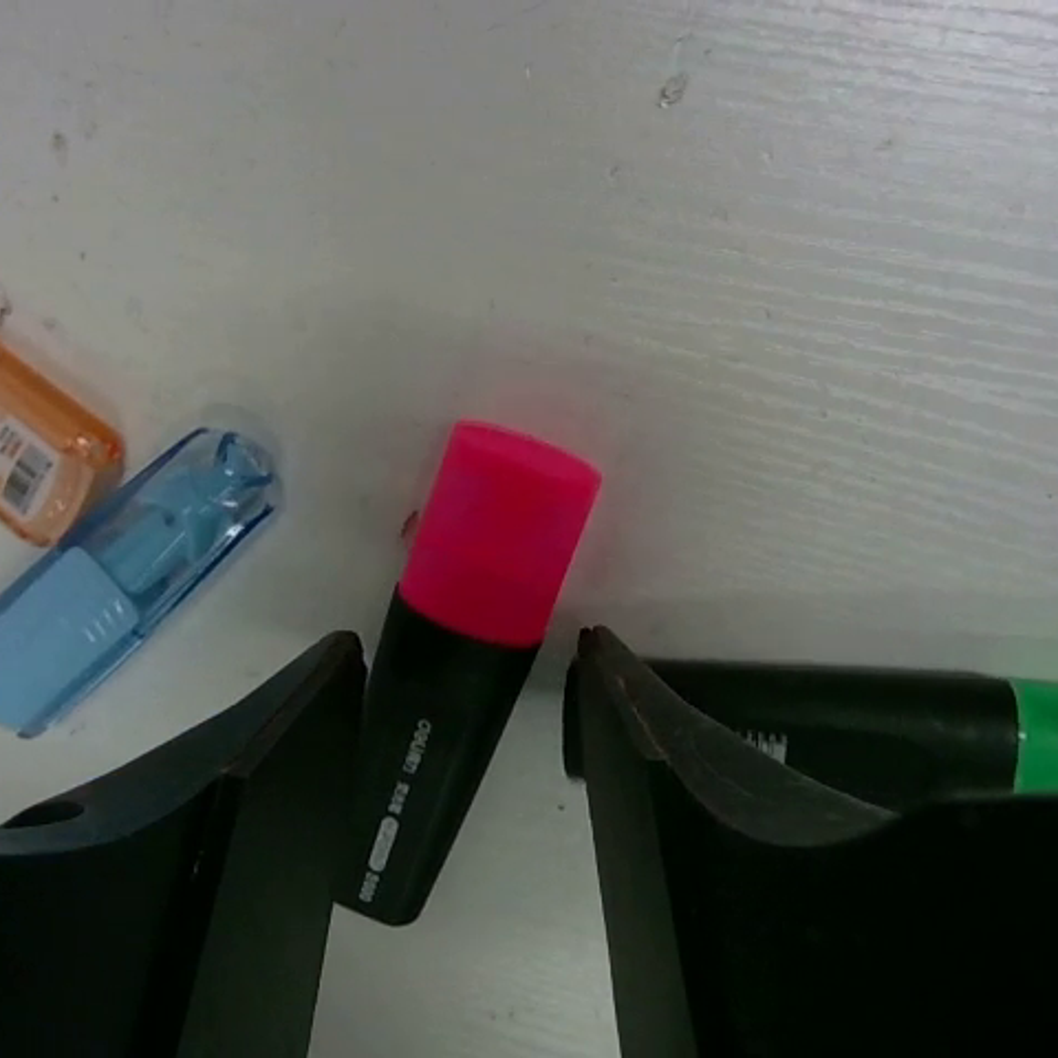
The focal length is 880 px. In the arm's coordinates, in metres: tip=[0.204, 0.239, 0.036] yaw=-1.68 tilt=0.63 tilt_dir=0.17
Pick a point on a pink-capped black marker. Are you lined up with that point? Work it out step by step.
Pink-capped black marker: at (508, 508)
Going straight down, the gripper lands at: (470, 647)
Gap right in the image ≈ 0.007 m
Gap up in the image ≈ 0.024 m
Image right, in the arm's axes = (cos(yaw), sin(yaw)) = (cos(-1.68), sin(-1.68)) = (-0.109, -0.994)
Image up, in the arm's axes = (-sin(yaw), cos(yaw)) = (0.994, -0.109)
Move = gap right * image right + gap up * image up = 0.007 * (-0.109, -0.994) + 0.024 * (0.994, -0.109) = (0.023, -0.010) m
Goal = tip + move = (0.204, 0.239) + (0.023, -0.010) = (0.227, 0.229) m
Distance to move = sqrt(0.023^2 + (-0.010)^2) = 0.025 m
Lined up (within 0.02 m)? 0.025 >= 0.02, so no
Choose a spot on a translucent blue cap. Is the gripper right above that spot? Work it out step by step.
Translucent blue cap: at (47, 640)
Going straight down, the gripper lands at: (470, 647)
Gap right in the image ≈ -0.086 m
Gap up in the image ≈ -0.005 m
Image right, in the arm's axes = (cos(yaw), sin(yaw)) = (cos(-1.68), sin(-1.68)) = (-0.109, -0.994)
Image up, in the arm's axes = (-sin(yaw), cos(yaw)) = (0.994, -0.109)
Move = gap right * image right + gap up * image up = -0.086 * (-0.109, -0.994) + (-0.005) * (0.994, -0.109) = (0.004, 0.086) m
Goal = tip + move = (0.204, 0.239) + (0.004, 0.086) = (0.208, 0.325) m
Distance to move = sqrt(0.004^2 + 0.086^2) = 0.086 m
Lined up (within 0.02 m)? 0.086 >= 0.02, so no
